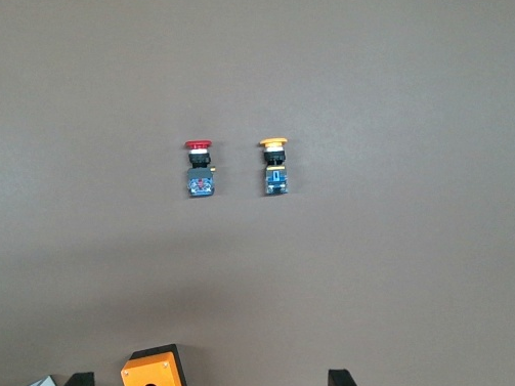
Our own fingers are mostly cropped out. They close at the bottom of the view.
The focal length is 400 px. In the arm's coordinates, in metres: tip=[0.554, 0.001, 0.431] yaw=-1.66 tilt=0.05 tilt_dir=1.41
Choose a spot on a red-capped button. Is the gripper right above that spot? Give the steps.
Red-capped button: pixel (196, 144)
Spot straight below the gripper: (241, 241)
Gap right in the picture ≈ -0.062 m
Gap up in the picture ≈ 0.140 m
Picture right, in the arm's axes = (cos(yaw), sin(yaw)) = (cos(-1.66), sin(-1.66)) = (-0.089, -0.996)
Picture up, in the arm's axes = (-sin(yaw), cos(yaw)) = (0.996, -0.089)
Move = gap right × picture right + gap up × picture up = -0.062 × (-0.089, -0.996) + 0.140 × (0.996, -0.089) = (0.145, 0.049) m
Goal = tip + move = (0.554, 0.001) + (0.145, 0.049) = (0.699, 0.050) m
Length of the move = √(0.145² + 0.049²) = 0.153 m
Lined up (within 0.02 m)? 0.153 ≥ 0.02, so no
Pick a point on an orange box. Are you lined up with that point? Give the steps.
Orange box: pixel (152, 375)
Spot straight below the gripper: (241, 241)
Gap right in the picture ≈ -0.131 m
Gap up in the picture ≈ -0.186 m
Picture right, in the arm's axes = (cos(yaw), sin(yaw)) = (cos(-1.66), sin(-1.66)) = (-0.089, -0.996)
Picture up, in the arm's axes = (-sin(yaw), cos(yaw)) = (0.996, -0.089)
Move = gap right × picture right + gap up × picture up = -0.131 × (-0.089, -0.996) + (-0.186) × (0.996, -0.089) = (-0.174, 0.147) m
Goal = tip + move = (0.554, 0.001) + (-0.174, 0.147) = (0.380, 0.148) m
Length of the move = √((-0.174)² + 0.147²) = 0.228 m
Lined up (within 0.02 m)? 0.228 ≥ 0.02, so no
